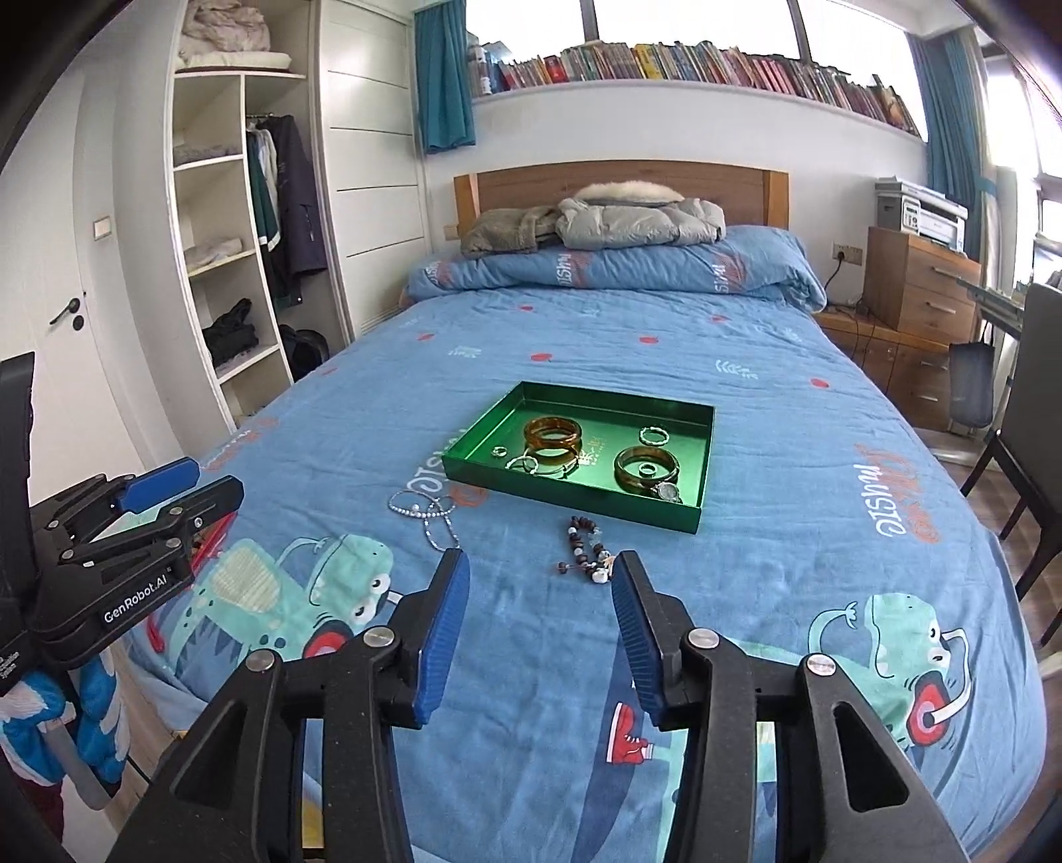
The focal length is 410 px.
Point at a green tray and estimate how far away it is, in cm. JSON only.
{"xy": [610, 417], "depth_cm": 57.5}
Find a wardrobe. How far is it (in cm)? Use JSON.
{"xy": [374, 214], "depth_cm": 147.6}
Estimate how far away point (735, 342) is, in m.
0.851
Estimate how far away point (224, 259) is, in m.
0.918
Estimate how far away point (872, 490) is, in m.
0.390
